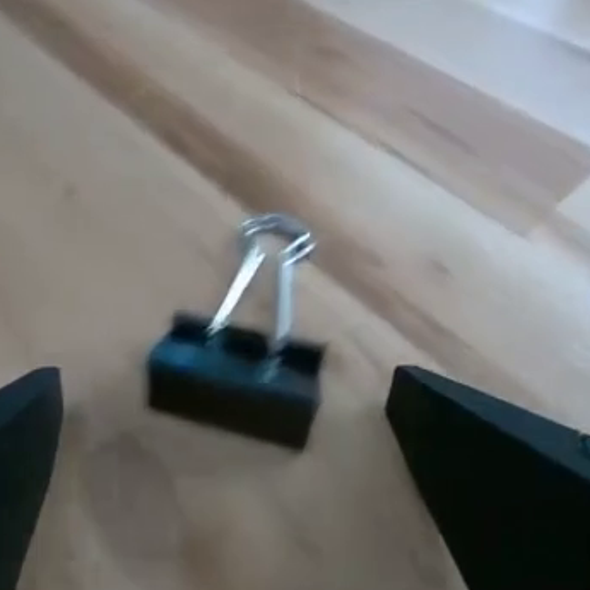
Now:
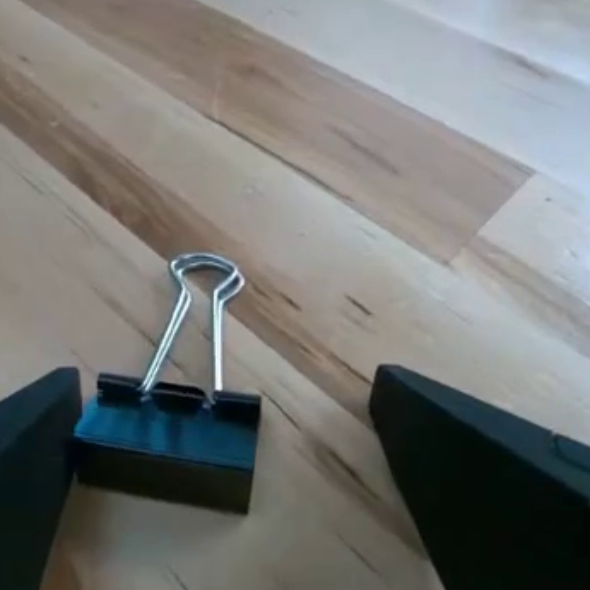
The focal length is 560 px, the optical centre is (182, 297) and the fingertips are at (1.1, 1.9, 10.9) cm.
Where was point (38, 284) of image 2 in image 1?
[132, 233]
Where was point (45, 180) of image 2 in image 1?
[137, 141]
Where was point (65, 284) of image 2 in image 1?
[157, 234]
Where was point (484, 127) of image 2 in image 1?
[556, 115]
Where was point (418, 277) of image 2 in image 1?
[493, 245]
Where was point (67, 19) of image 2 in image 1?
out of view
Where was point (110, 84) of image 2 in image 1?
[194, 57]
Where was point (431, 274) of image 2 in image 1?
[507, 243]
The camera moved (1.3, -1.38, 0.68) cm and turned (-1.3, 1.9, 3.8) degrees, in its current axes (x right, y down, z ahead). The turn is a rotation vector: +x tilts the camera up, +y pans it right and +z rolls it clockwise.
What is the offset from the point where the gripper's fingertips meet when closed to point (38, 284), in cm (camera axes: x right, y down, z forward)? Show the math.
Match in image 1: (132, 233)
Lens distortion: small
Without the rotation = (132, 233) rotated by (1.3, -1.9, -3.8) degrees = (108, 224)
Parallax in x = 108 - 38 = 70 px
Pixels from centre = 108 - 182 = -74 px
Depth = (focal length · move right - pixels from centre · move ahead) / parallax = (560 · 1.3 - (-74) · 0.68) / 70 = (728 - (-50.32)) / 70 = 778.32 / 70 = 11.1 cm
Right of the camera = (x - centre x) · depth / focal length = (38 - 182) · 11.1 / 560 = -2.9 cm
Down from the camera = (y - centre y) · depth / focal length = (284 - 297) · 11.1 / 560 = -0.3 cm
From the fingertips = (right, down, depth) - fingertips = (-2.9, -0.3, 11.1) - (1.1, 1.9, 10.9) = (-4.0, -2.2, 0.2) cm
Would closing now pinch that exact spot? no
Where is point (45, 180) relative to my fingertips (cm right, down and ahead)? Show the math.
Match in image 1: (137, 141)
Lens distortion: small
Without the rotation = (137, 141) rotated by (1.3, -1.9, -3.8) degrees = (107, 131)
Parallax in x = 107 - 45 = 62 px
Pixels from centre = 107 - 182 = -75 px
Depth = (focal length · move right - pixels from centre · move ahead) / parallax = (560 · 1.3 - (-75) · 0.68) / 62 = (728 - (-51)) / 62 = 779 / 62 = 12.6 cm
Right of the camera = (x - centre x) · depth / focal length = (45 - 182) · 12.6 / 560 = -3.1 cm
Down from the camera = (y - centre y) · depth / focal length = (180 - 297) · 12.6 / 560 = -2.6 cm
From the fingertips = (right, down, depth) - fingertips = (-3.1, -2.6, 12.6) - (1.1, 1.9, 10.9) = (-4.2, -4.5, 1.7) cm
Would closing now pinch that exact spot? no
